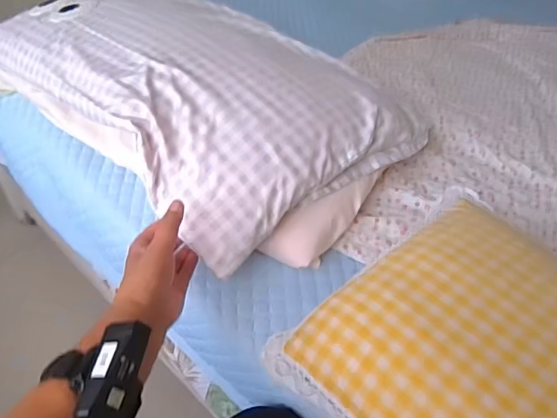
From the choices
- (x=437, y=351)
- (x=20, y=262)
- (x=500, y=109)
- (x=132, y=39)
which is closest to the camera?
(x=437, y=351)

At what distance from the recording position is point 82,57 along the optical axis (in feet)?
2.016

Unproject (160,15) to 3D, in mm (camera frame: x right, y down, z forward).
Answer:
(-180, -298, 673)

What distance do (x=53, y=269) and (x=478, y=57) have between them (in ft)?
3.986

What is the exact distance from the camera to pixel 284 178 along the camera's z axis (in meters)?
0.536

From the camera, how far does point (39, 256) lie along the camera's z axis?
3.980ft

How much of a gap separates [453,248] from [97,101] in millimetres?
471

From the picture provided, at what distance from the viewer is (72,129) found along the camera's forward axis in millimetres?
713

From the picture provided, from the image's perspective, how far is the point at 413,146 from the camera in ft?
2.269

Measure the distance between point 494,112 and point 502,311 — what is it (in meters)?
0.519

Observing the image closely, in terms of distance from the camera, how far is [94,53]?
2.017ft

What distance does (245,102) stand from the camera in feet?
1.861

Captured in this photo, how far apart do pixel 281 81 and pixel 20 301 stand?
969 mm

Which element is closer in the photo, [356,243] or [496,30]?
[356,243]

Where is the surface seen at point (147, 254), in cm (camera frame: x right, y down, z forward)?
(-12.8, 4.3, 45.3)

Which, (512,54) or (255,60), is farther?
(512,54)

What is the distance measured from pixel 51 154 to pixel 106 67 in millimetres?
225

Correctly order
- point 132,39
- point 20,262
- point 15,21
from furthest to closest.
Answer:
point 20,262, point 15,21, point 132,39

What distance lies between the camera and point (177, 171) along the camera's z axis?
53.7 centimetres

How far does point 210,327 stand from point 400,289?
0.234 metres

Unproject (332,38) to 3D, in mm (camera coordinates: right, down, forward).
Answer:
(136, -428, 1085)

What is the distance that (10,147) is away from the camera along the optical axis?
0.790 meters

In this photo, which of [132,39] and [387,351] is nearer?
[387,351]
